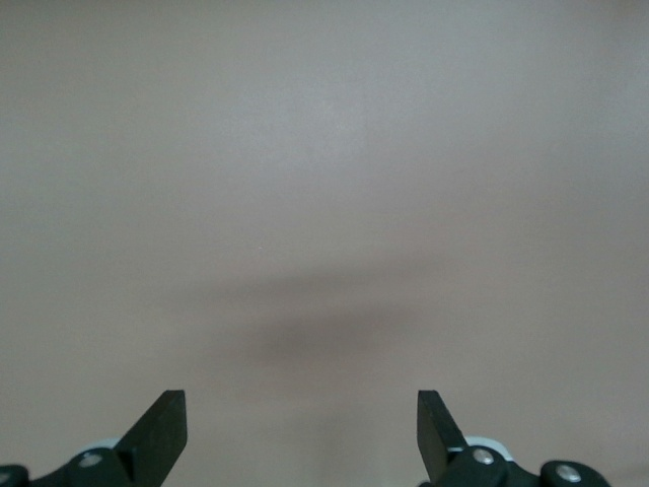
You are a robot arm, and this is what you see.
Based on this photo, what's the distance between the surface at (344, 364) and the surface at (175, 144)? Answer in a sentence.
My estimate is 16.2 inches.
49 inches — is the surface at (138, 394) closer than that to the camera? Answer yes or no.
Yes.
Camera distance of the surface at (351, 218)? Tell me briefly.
Roughly 22.8 inches.
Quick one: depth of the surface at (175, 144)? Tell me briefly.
21.7 inches or so.
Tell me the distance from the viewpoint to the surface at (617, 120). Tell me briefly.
Depth: 22.3 inches.
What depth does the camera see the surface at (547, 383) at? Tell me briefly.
Roughly 24.9 inches.
